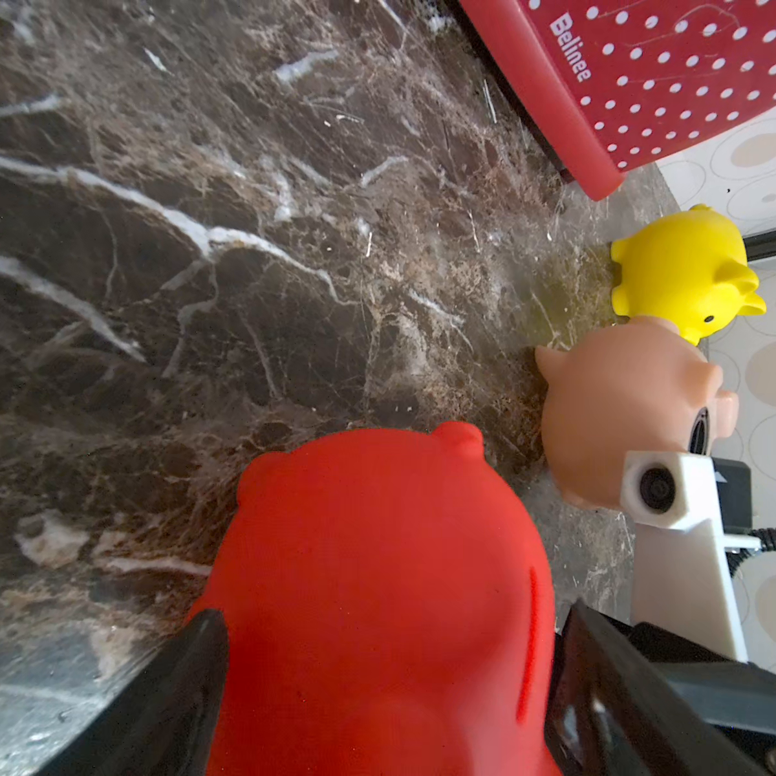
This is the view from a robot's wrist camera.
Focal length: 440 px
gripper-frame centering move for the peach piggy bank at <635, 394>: right: 0.142m, down: 0.031m
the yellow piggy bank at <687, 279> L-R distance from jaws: right: 0.257m
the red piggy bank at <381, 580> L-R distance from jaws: left: 0.003m
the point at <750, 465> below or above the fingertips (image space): above
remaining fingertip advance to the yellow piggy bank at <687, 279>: 0.318m
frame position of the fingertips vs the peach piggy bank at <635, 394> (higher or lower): lower
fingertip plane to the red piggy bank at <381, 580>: 0.010m
